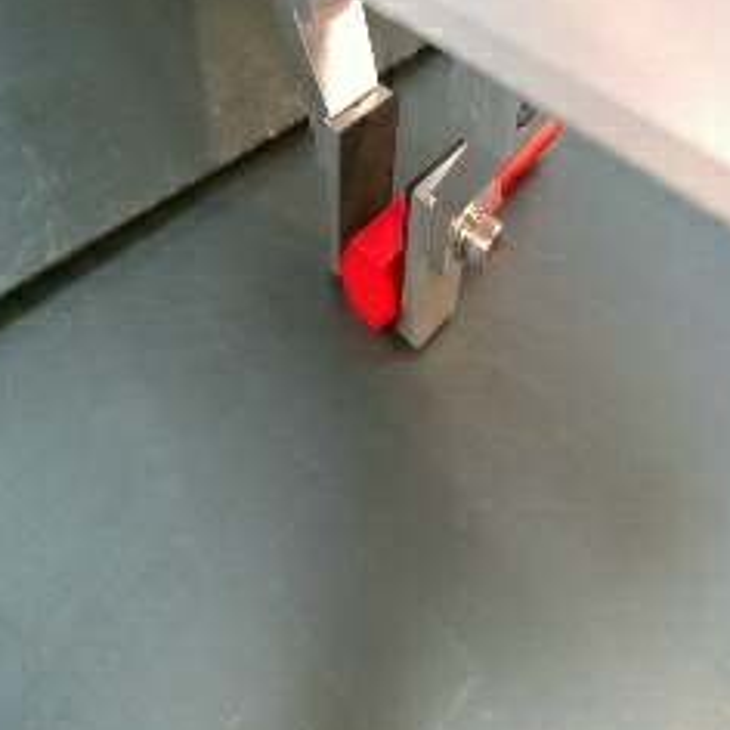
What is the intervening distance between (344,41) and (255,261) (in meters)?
0.059

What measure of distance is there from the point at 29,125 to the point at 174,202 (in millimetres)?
45

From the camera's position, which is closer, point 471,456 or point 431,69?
point 471,456

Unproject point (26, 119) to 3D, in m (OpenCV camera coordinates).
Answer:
(-0.098, -0.053, 0.139)

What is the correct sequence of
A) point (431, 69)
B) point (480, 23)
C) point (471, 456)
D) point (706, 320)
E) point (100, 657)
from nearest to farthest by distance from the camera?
1. point (480, 23)
2. point (100, 657)
3. point (471, 456)
4. point (706, 320)
5. point (431, 69)

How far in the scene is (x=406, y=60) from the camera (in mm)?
219

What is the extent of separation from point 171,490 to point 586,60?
10.9 centimetres

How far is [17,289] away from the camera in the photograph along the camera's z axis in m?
0.140

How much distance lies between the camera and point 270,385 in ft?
0.446

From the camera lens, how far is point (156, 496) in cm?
11.9

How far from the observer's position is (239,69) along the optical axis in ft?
0.563

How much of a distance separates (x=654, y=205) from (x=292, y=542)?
161 millimetres

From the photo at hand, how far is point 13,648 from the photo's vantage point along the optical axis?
0.101 meters

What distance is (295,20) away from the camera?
0.118m

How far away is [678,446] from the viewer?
0.132 metres

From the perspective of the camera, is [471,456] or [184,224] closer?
[471,456]

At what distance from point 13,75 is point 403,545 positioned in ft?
0.478

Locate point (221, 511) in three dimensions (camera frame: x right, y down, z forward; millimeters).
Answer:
(-35, 27, 117)

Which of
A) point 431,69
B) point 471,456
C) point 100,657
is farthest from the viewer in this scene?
point 431,69

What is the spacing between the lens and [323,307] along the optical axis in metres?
0.151

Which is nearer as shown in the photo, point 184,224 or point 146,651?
point 146,651

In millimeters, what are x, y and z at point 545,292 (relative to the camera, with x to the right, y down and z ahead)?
(59, -18, 158)

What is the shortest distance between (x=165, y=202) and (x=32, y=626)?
110 millimetres
